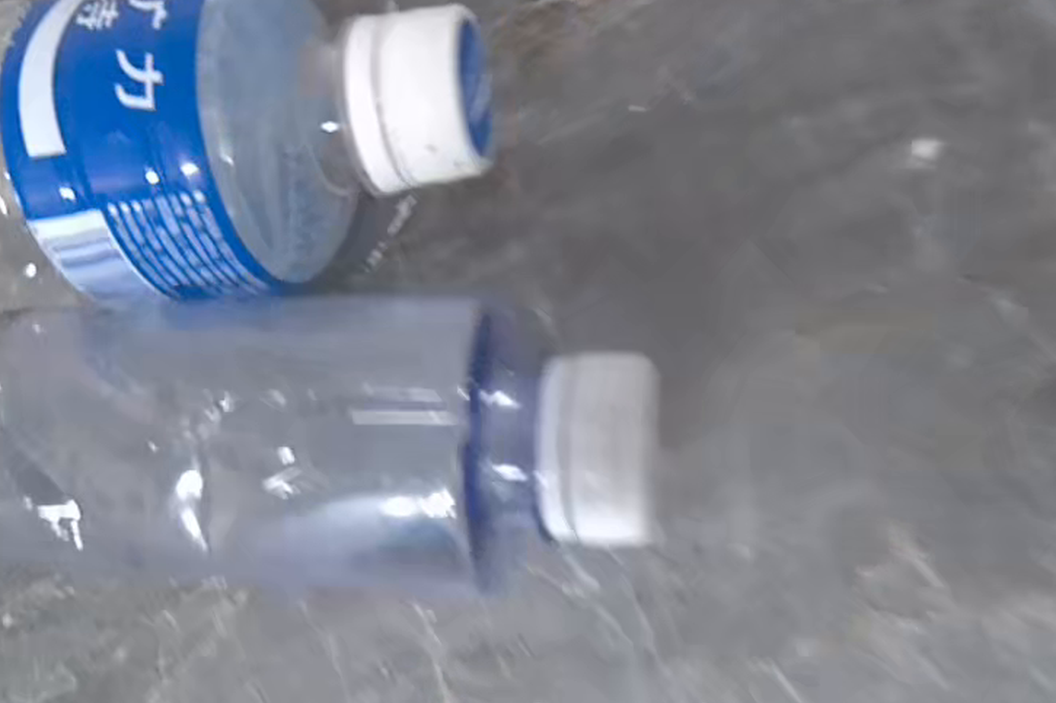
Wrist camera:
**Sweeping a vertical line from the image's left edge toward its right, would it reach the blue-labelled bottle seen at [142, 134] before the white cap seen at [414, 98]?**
Yes.

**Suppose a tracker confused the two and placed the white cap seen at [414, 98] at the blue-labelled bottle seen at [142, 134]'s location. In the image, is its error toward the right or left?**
Left.

